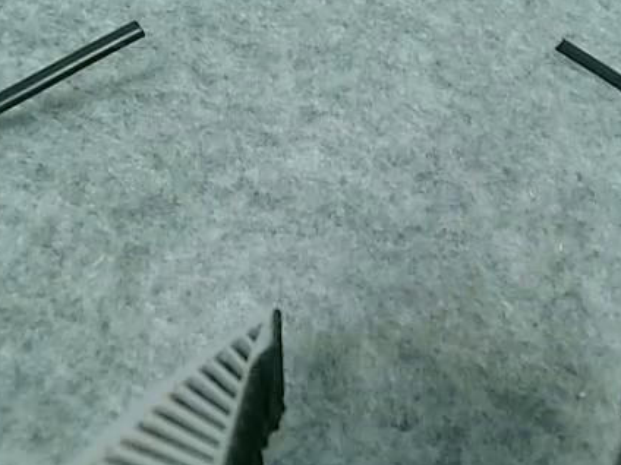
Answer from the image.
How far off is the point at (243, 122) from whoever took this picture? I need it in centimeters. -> That's 16.9 centimeters.
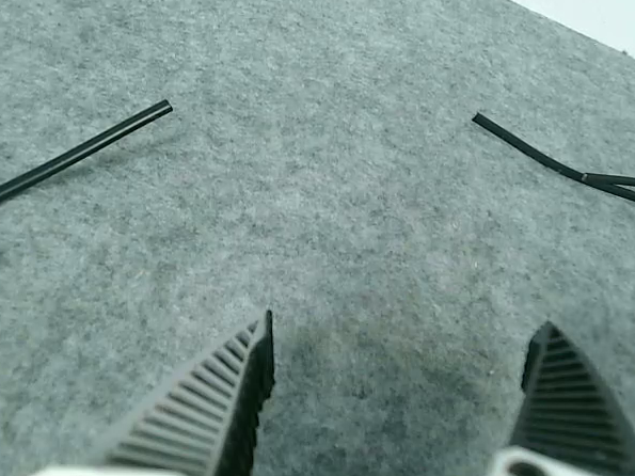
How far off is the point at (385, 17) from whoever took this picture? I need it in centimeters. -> That's 23.8 centimeters.
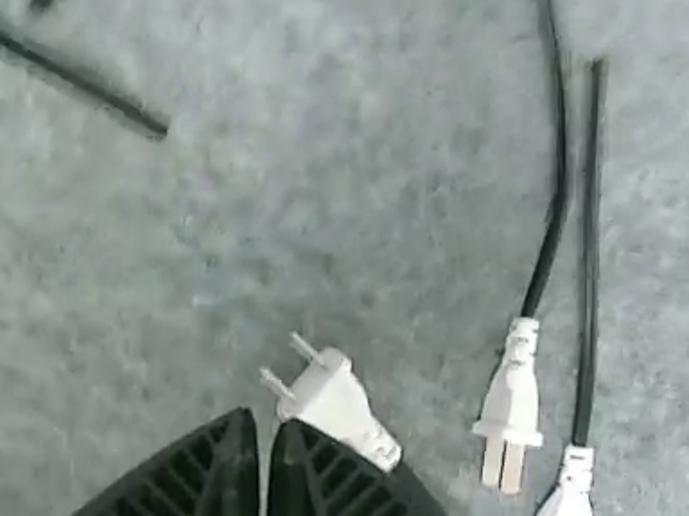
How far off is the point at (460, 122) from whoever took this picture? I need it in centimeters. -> That's 24.5 centimeters.
